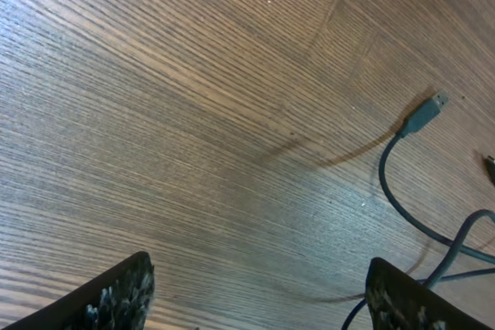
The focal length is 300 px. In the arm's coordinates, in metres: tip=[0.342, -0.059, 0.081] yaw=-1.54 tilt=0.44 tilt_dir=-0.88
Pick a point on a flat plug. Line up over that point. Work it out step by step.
Flat plug: at (425, 114)
Where the gripper would land: (207, 192)
Error right in the picture: about 0.171 m
Error up in the picture: about 0.049 m
Picture right, in the arm's axes = (cos(yaw), sin(yaw)) = (cos(-1.54), sin(-1.54)) = (0.031, -1.000)
Picture up, in the arm's axes = (-sin(yaw), cos(yaw)) = (1.000, 0.031)
Move = error right * picture right + error up * picture up = 0.171 * (0.031, -1.000) + 0.049 * (1.000, 0.031) = (0.054, -0.169) m
Goal = tip + move = (0.342, -0.059) + (0.054, -0.169) = (0.396, -0.228) m
Distance to move = sqrt(0.054^2 + (-0.169)^2) = 0.177 m
Lined up before the move (within 0.02 m)? 0.177 >= 0.02, so no
